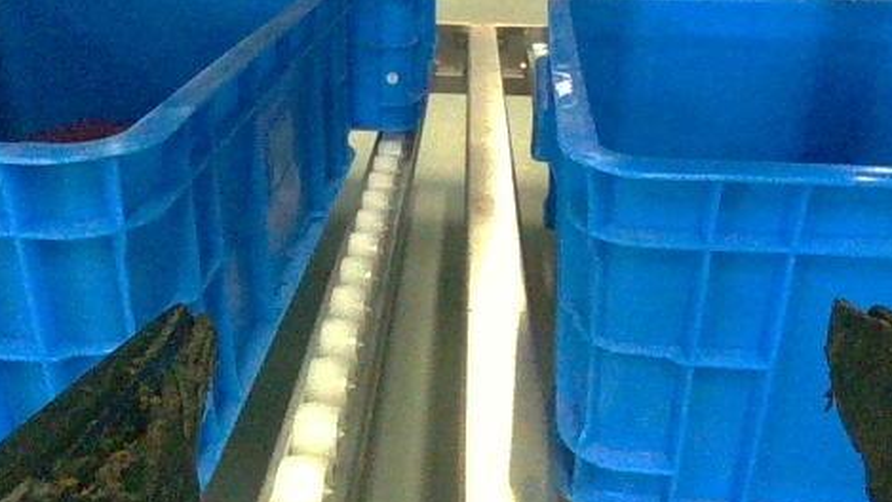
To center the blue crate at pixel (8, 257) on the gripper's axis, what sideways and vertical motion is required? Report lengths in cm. Left 15.7 cm, down 8.1 cm
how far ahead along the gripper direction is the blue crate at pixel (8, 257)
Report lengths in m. ~0.124 m
